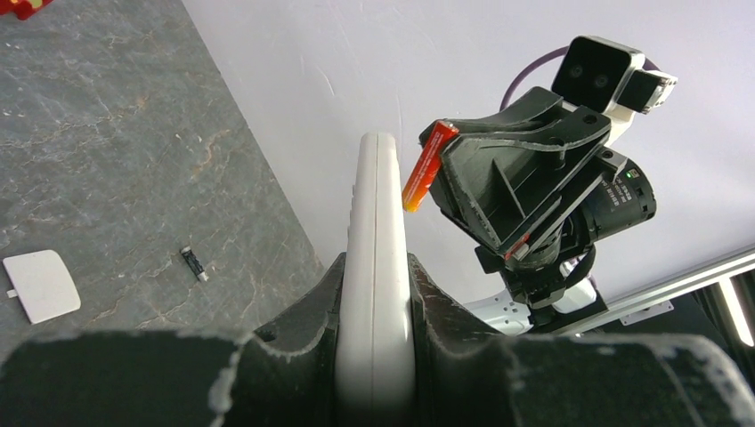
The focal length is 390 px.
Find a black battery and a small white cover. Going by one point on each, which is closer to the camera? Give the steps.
Black battery: at (193, 264), depth ≈ 41.9 cm
Small white cover: at (40, 286), depth ≈ 26.5 cm
Compare the depths: 26.5 < 41.9
Closer to the camera: small white cover
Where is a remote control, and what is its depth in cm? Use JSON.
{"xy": [377, 205], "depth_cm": 12.3}
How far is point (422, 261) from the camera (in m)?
0.807
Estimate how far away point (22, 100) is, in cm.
31.9
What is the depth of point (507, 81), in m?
0.724
